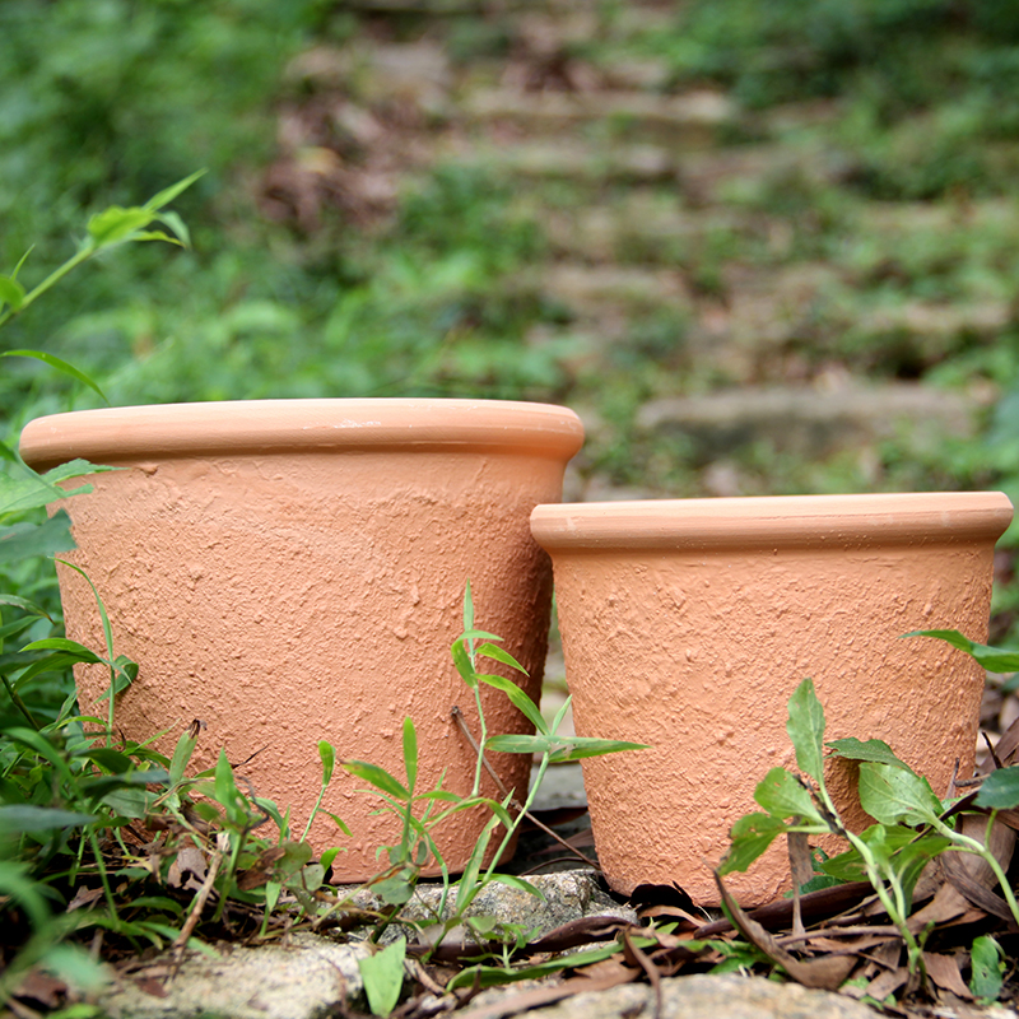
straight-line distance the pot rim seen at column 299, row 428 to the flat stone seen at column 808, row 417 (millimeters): 1043
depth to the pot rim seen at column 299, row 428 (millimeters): 696
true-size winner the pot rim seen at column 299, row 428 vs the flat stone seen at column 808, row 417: flat stone
